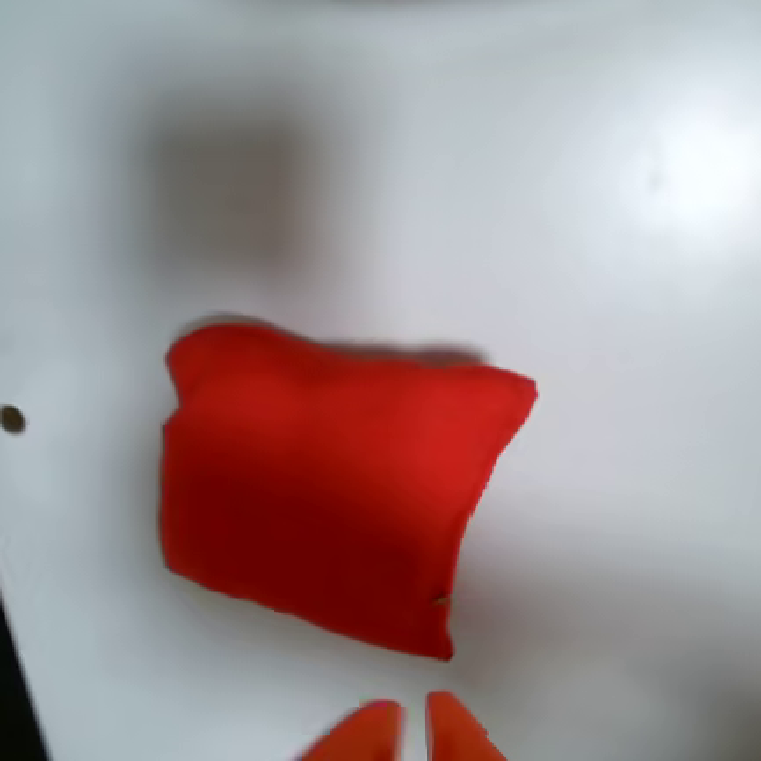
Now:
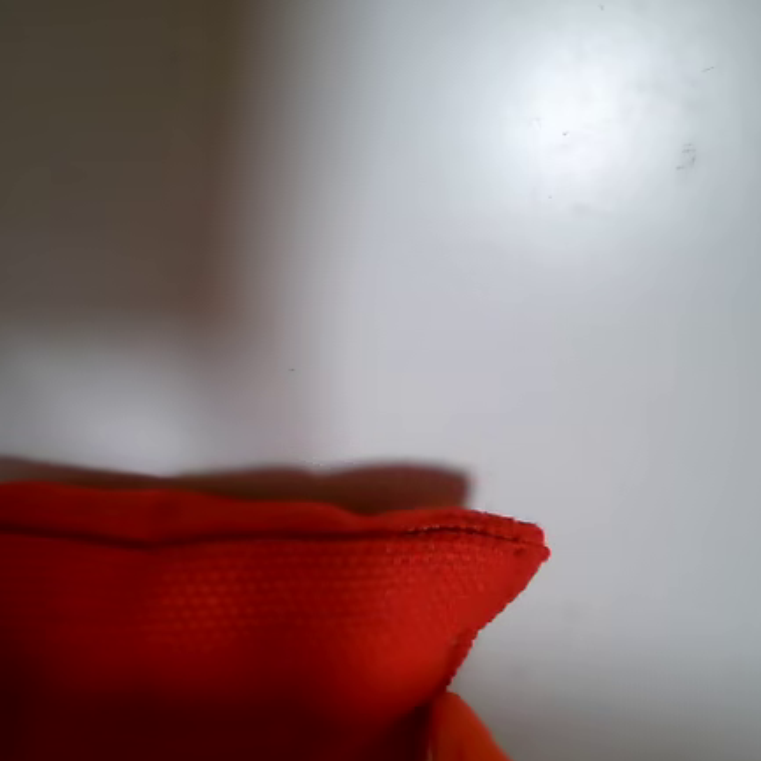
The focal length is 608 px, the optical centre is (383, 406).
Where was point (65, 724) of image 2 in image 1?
[256, 520]
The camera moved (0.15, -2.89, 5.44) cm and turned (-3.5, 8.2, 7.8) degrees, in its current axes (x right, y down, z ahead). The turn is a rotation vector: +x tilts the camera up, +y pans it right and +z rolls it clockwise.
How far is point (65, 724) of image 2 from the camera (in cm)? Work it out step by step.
Match in image 1: (256, 520)
Lens distortion: small
With the camera's turn undone = (256, 520) rotated by (3.5, -8.2, -7.8) degrees = (179, 508)
Parallax in y = 508 - 724 = -216 px
Pixels from centre = 508 - 406 = 102 px
Depth = (focal length * move down - pixels from centre * move ahead) / parallax = (608 * (-2.89) - 102 * 5.44) / (-216) = (-1757.12 - 554.88) / (-216) = -2312 / (-216) = 10.7 cm
